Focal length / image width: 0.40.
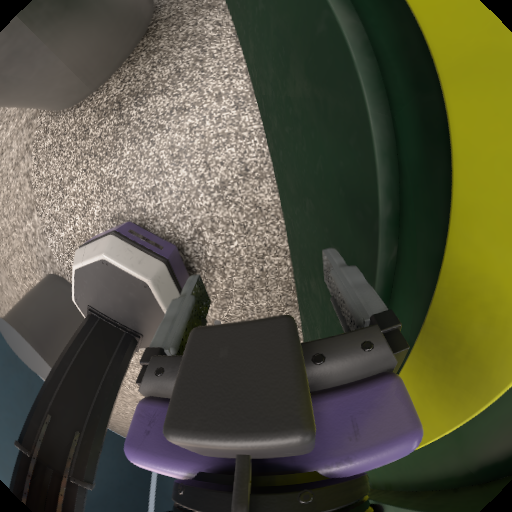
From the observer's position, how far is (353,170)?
0.131m

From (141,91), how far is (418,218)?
2.837 feet

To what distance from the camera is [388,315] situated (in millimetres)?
75

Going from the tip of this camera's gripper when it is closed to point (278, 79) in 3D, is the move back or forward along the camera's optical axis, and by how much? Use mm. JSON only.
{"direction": "forward", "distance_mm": 50}

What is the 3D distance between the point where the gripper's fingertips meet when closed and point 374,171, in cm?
11.0

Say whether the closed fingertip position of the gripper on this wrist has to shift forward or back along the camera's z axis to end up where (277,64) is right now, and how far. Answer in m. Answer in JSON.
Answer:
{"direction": "forward", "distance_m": 0.027}

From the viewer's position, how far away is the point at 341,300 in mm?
114

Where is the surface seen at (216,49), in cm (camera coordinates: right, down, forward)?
(-13.9, -72.8, 44.8)

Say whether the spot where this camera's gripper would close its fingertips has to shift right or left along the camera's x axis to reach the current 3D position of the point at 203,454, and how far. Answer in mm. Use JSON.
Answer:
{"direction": "left", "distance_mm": 19}

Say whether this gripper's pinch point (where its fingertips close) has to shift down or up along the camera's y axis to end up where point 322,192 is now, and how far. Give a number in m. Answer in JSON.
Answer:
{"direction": "up", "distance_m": 0.087}

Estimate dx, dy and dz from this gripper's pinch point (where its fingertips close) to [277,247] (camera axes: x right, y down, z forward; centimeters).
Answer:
(7.9, -5.0, 64.6)

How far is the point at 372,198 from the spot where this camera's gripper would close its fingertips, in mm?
99

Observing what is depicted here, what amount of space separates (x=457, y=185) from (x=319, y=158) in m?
0.162

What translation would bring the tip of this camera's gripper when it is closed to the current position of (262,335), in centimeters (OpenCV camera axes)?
(-0.4, 0.3, -10.8)

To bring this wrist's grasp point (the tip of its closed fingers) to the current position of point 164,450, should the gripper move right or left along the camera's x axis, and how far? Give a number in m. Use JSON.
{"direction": "left", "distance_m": 0.033}

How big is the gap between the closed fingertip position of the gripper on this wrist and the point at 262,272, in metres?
0.693

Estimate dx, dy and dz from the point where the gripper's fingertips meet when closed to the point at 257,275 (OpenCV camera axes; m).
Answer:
(0.001, 0.065, 0.695)

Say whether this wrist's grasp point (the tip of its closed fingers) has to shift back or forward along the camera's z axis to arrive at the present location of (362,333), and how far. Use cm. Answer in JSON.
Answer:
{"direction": "back", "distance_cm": 9.4}

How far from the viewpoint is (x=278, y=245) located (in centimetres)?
80.0

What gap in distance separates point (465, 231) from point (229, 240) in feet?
2.468
